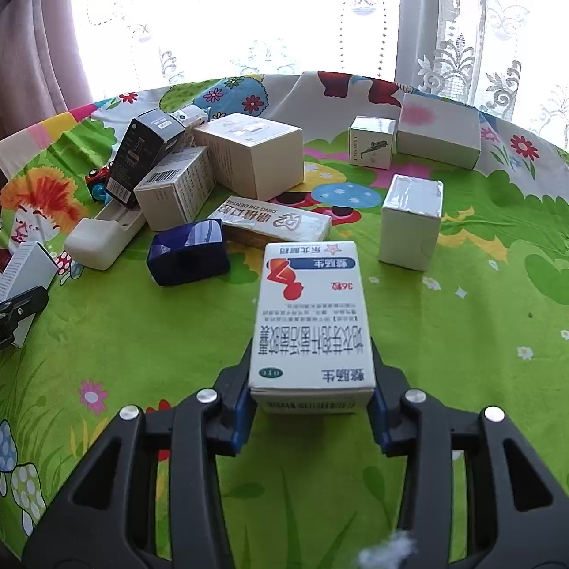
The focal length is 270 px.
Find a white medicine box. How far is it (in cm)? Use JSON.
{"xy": [370, 134], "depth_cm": 21.8}
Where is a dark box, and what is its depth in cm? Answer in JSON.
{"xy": [152, 134], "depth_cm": 15.9}
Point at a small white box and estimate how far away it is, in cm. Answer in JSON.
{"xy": [412, 210], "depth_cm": 13.3}
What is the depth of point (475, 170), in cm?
23.2
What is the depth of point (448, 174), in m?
0.231
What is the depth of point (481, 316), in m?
0.135
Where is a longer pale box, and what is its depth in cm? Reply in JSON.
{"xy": [311, 349], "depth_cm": 8.7}
